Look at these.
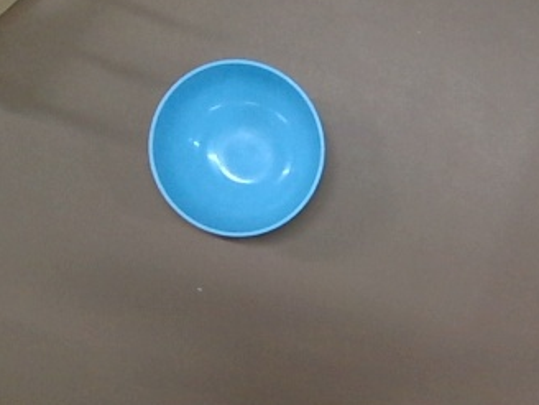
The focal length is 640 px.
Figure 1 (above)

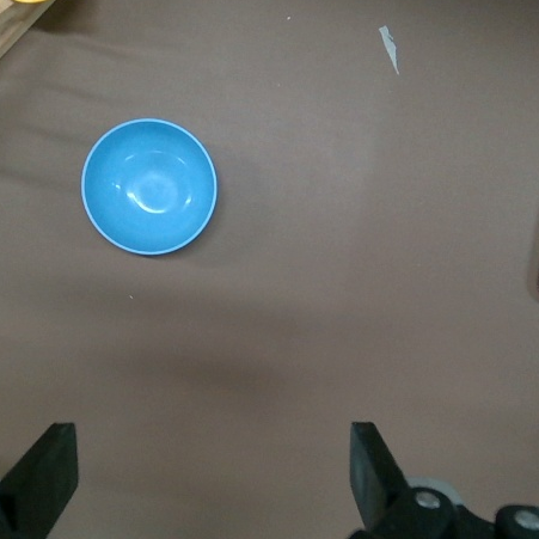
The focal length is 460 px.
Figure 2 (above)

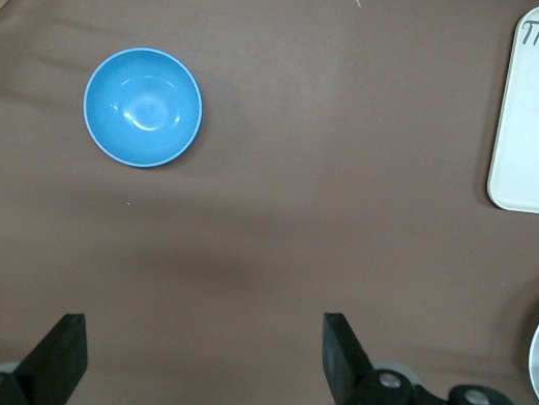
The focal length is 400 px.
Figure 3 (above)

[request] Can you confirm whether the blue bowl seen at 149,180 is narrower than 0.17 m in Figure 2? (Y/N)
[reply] Y
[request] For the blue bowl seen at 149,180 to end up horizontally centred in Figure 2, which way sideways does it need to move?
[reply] right
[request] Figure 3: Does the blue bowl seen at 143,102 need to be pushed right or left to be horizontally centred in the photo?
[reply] right
